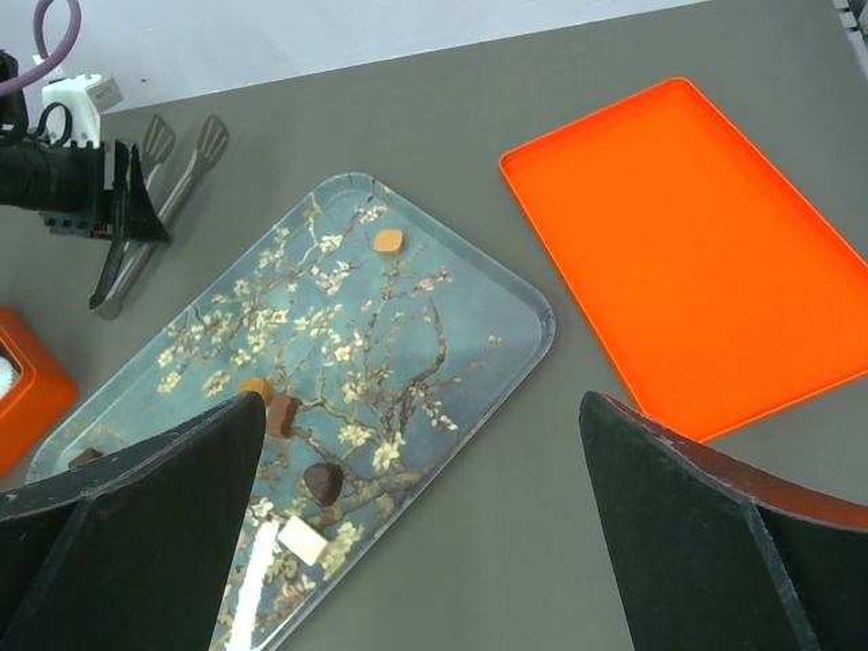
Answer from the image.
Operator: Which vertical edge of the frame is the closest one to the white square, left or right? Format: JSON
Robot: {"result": "left"}
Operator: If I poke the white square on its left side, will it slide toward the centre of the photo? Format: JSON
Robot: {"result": "yes"}
